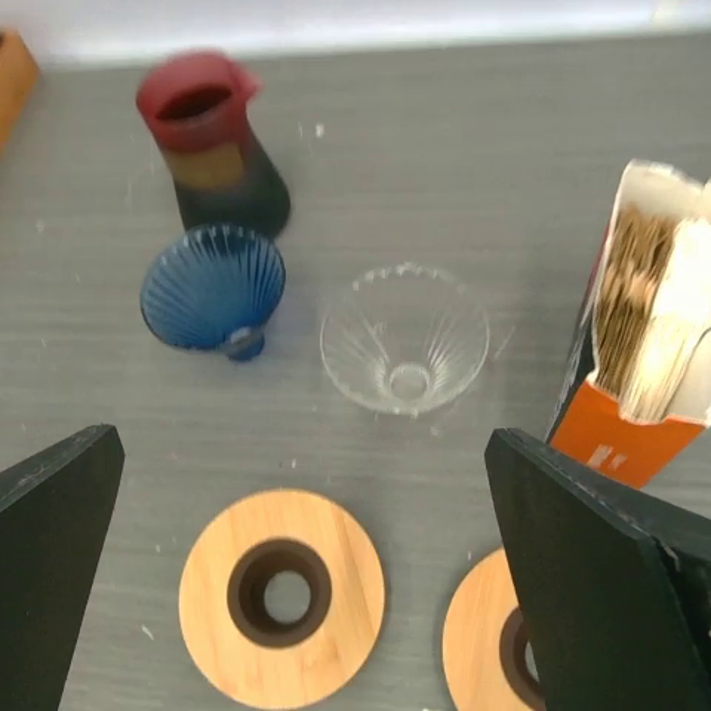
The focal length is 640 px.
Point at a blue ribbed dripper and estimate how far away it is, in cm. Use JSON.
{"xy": [214, 286], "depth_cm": 44.3}
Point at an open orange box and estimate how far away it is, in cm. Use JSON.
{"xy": [662, 319], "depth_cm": 30.4}
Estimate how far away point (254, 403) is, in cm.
45.1
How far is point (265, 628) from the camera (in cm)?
36.4
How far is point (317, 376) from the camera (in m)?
0.454
